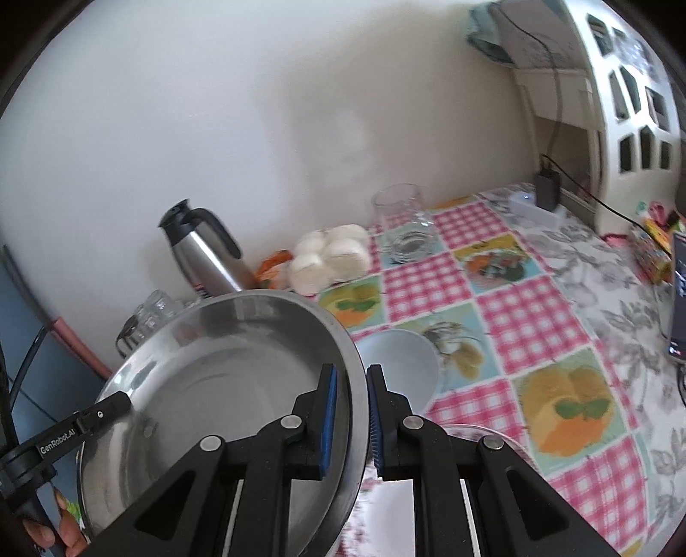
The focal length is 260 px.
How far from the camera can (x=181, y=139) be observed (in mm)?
449

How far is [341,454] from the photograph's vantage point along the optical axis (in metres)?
0.106

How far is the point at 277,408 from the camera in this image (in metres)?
0.139

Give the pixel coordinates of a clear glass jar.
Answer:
(400, 214)

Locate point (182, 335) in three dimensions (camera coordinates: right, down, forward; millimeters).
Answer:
(-131, 26, 179)

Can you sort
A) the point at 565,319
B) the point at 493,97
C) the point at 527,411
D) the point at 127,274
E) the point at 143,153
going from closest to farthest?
the point at 527,411
the point at 565,319
the point at 493,97
the point at 143,153
the point at 127,274

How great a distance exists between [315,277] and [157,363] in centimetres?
31.3

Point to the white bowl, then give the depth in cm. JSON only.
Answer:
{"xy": [399, 364], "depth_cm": 28.1}

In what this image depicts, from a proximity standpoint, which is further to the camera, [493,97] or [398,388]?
[493,97]

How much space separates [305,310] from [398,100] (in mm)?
524

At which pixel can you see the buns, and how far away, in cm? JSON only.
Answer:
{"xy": [330, 257], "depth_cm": 43.2}

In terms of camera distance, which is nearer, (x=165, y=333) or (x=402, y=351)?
(x=165, y=333)

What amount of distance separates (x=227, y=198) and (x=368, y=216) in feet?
1.149

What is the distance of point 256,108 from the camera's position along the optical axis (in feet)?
1.399

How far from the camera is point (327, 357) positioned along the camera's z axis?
131 millimetres

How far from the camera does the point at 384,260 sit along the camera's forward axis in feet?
1.562

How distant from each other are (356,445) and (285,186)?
1.919ft

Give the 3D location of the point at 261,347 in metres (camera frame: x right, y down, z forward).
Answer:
(-0.056, 0.030, 0.163)

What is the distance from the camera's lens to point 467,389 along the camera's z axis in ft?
0.830

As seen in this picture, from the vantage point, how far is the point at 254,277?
56.4 centimetres
